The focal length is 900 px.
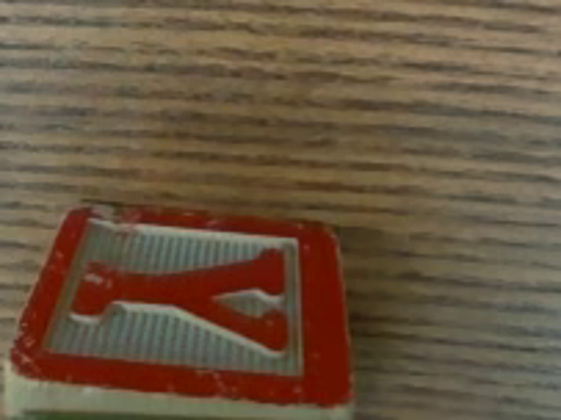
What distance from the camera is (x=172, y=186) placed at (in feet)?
0.327

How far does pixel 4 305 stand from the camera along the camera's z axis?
108mm

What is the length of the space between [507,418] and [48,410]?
0.065 metres

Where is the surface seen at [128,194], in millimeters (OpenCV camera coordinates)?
(-17, -2, 100)

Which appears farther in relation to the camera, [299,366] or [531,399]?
[531,399]

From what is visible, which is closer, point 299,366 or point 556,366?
point 299,366

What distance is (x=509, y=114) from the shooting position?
0.095m

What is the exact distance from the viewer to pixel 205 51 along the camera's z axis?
92 millimetres

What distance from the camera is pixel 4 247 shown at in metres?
0.103

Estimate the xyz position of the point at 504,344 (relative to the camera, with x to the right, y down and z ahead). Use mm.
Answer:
(27, 16, 110)

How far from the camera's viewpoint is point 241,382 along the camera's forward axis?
0.076 metres

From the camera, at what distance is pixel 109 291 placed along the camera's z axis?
3.35 inches

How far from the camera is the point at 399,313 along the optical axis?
108 millimetres

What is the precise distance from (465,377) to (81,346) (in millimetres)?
54

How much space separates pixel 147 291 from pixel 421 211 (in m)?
0.033

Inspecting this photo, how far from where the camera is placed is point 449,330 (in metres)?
0.109

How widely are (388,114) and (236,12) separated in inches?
0.76

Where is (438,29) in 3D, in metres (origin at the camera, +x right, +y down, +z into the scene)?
(0.016, -0.018, 0.091)
